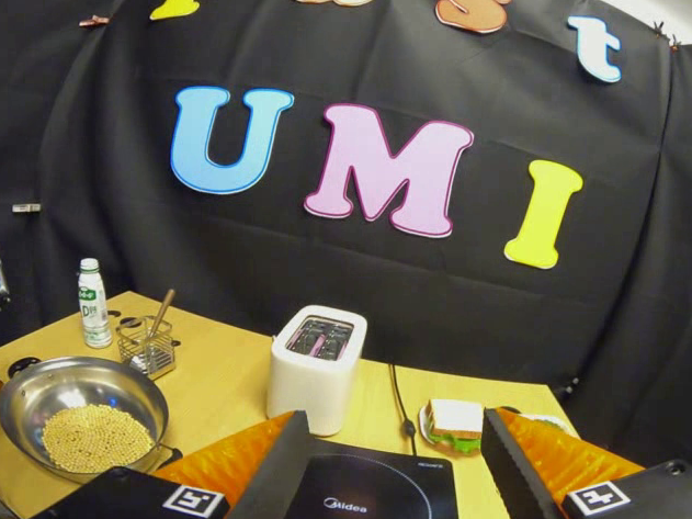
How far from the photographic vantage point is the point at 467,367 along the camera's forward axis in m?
0.903

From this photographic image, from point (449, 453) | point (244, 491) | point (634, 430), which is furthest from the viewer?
point (634, 430)

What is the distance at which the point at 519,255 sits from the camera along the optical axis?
2.681ft

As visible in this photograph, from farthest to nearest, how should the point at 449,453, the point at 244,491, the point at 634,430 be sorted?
the point at 634,430
the point at 449,453
the point at 244,491

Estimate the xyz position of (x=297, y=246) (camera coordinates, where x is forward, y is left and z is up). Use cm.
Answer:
(85.5, 11.8, 3.6)

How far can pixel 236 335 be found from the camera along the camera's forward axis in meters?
0.841

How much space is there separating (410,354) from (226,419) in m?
0.542

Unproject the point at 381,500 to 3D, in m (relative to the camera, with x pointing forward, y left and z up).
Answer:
(0.320, -0.028, -0.317)

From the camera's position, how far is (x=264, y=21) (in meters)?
0.729

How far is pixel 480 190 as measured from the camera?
79.3 cm

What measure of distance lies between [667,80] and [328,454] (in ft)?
4.780

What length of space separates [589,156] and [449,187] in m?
0.425

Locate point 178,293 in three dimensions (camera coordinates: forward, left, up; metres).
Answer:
(0.905, 0.469, -0.105)

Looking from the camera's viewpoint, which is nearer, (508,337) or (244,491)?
(244,491)

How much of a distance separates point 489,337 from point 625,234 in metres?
0.539

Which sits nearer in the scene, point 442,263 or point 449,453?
point 449,453

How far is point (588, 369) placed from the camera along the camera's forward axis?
87.7 centimetres

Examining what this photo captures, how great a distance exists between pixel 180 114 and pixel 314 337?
73.2cm

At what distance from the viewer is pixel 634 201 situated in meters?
0.767

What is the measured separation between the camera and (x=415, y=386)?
0.692m

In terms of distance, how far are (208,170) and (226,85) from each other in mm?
258

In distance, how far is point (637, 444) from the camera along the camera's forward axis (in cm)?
62.5

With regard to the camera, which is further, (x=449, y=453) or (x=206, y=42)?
(x=206, y=42)
